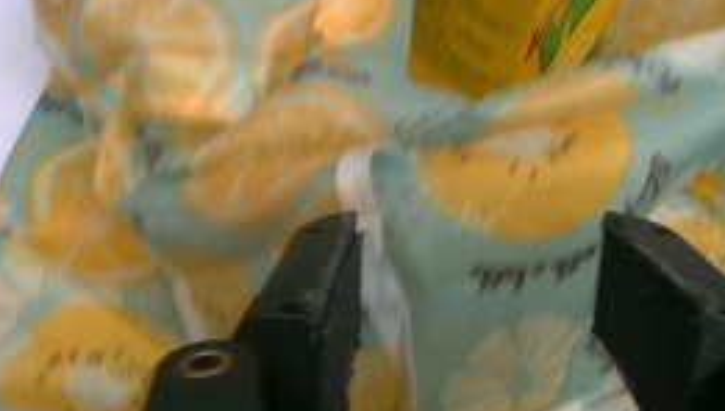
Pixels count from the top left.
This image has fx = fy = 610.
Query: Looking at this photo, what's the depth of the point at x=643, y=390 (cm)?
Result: 8.0
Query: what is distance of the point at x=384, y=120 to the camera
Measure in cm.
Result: 13.9
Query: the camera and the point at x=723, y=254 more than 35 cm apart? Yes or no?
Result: No
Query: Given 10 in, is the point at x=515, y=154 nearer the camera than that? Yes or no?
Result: Yes
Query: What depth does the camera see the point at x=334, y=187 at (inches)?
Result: 4.8
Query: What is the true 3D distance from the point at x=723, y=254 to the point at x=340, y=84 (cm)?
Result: 11.7
